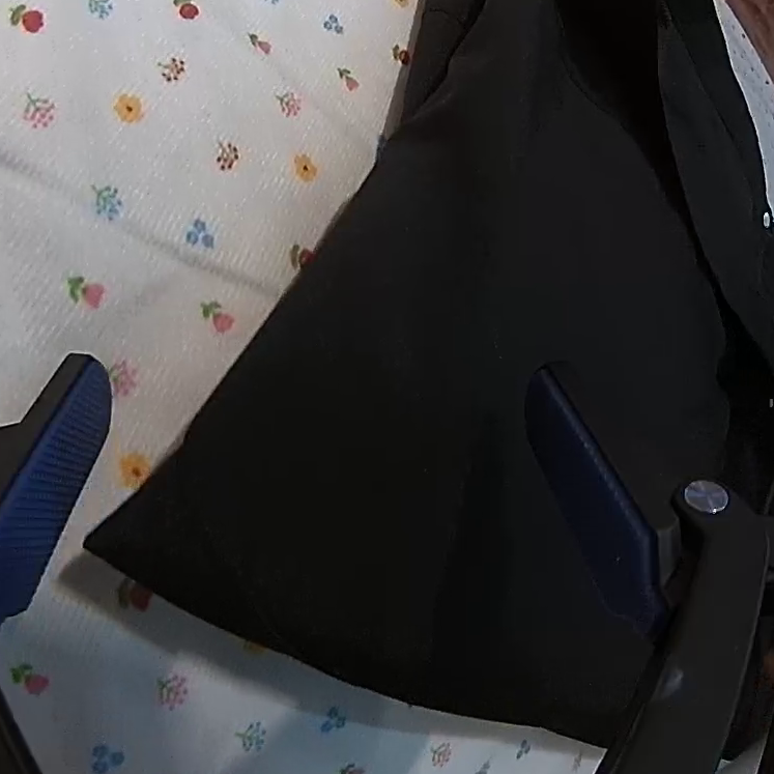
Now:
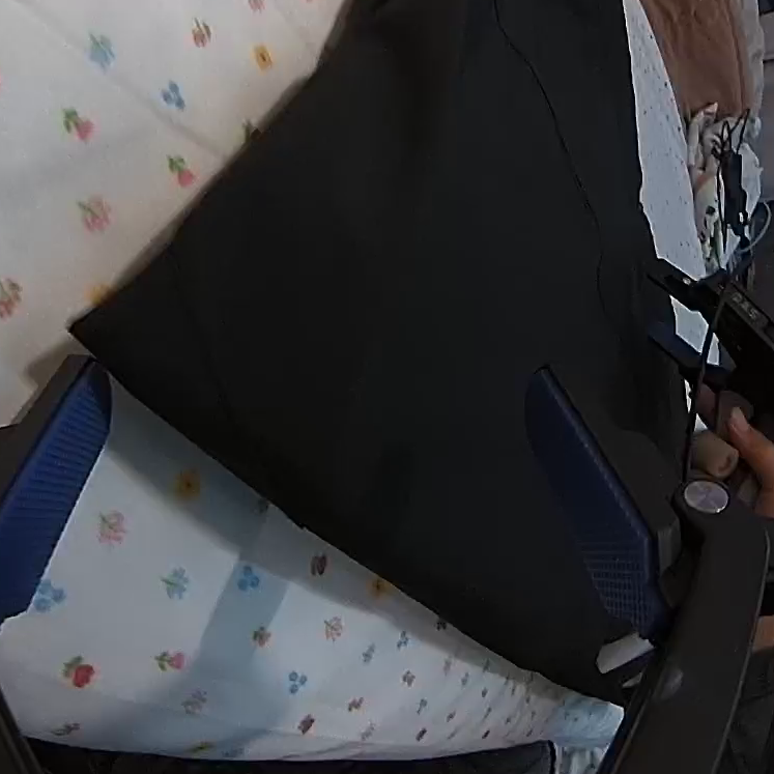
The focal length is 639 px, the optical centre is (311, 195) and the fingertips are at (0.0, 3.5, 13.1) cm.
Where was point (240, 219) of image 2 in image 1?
[285, 368]
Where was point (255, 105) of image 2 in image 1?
[301, 224]
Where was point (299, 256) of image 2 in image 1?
[361, 398]
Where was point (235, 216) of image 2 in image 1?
[283, 357]
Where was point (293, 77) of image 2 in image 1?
[344, 181]
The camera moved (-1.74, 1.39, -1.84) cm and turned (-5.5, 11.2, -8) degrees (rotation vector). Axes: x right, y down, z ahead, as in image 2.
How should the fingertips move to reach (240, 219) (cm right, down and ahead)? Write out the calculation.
In image 1: (285, 368)
Lens distortion: small
Without the rotation = (285, 368) rotated by (5.5, -11.2, 8) degrees = (139, 294)
Shift in x = 139 - 240 = -101 px
Pixels from centre = 139 - 311 = -172 px
Depth = (focal length * move right - pixels from centre * move ahead) / shift = (639 * (-1.74) - (-172) * (-1.84)) / (-101) = (-1111.86 - 316.48) / (-101) = -1428.34 / (-101) = 14.1 cm
Right of the camera = (x - centre x) * depth / focal length = (240 - 311) * 14.1 / 639 = -1.6 cm
Down from the camera = (y - centre y) * depth / focal length = (219 - 195) * 14.1 / 639 = 0.5 cm
Offset = (right, down, depth) - fingertips = (-1.6, 0.5, 14.1) - (0.0, 3.5, 13.1) = (-1.6, -3.0, 1.0) cm
Would the fingertips close on that exact spot? no
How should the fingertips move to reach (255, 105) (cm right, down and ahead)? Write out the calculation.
In image 1: (301, 224)
Lens distortion: small
Without the rotation = (301, 224) rotated by (5.5, -11.2, 8) degrees = (175, 152)
Shift in x = 175 - 255 = -80 px
Pixels from centre = 175 - 311 = -136 px
Depth = (focal length * move right - pixels from centre * move ahead) / shift = (639 * (-1.74) - (-136) * (-1.84)) / (-80) = (-1111.86 - 250.24) / (-80) = -1362.1 / (-80) = 17.0 cm
Right of the camera = (x - centre x) * depth / focal length = (255 - 311) * 17.0 / 639 = -1.5 cm
Down from the camera = (y - centre y) * depth / focal length = (105 - 195) * 17.0 / 639 = -2.4 cm
Offset = (right, down, depth) - fingertips = (-1.5, -2.4, 17.0) - (0.0, 3.5, 13.1) = (-1.5, -5.9, 3.9) cm
Would the fingertips close on that exact spot? no
